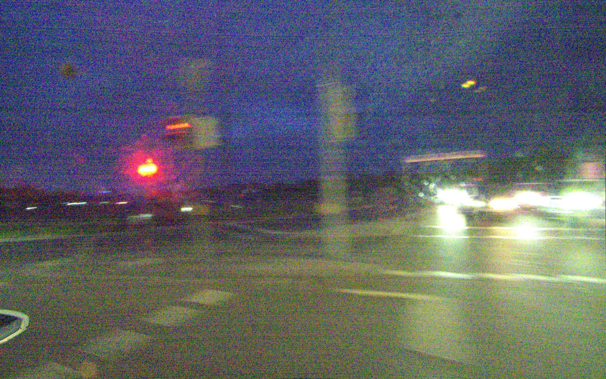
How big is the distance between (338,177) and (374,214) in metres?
12.0

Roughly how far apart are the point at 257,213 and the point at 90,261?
11802 millimetres

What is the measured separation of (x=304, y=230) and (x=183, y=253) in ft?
15.6

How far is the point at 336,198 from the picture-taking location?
634cm

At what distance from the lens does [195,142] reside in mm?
6268

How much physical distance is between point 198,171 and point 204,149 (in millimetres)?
465

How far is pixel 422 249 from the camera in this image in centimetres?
728

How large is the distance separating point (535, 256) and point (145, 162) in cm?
1468

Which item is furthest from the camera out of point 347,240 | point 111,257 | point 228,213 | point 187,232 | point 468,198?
point 228,213

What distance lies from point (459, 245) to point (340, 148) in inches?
158

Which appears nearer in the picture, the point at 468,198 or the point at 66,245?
the point at 66,245

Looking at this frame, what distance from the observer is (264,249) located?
294 inches

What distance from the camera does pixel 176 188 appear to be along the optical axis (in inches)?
866

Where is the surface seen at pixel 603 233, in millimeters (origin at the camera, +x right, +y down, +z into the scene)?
(9007, 1101, 9299)

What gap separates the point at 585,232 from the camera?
31.3 feet

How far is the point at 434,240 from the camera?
27.5ft

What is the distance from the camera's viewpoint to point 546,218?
13988 millimetres

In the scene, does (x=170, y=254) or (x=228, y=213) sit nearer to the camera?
(x=170, y=254)

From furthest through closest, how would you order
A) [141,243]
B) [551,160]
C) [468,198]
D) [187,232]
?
[551,160] → [468,198] → [187,232] → [141,243]

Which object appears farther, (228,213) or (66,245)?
(228,213)

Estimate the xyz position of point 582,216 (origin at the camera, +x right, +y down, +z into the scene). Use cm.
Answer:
(994, 74, 1103)

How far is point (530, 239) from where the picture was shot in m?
8.37

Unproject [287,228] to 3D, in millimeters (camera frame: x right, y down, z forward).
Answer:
(-606, 1234, 11876)
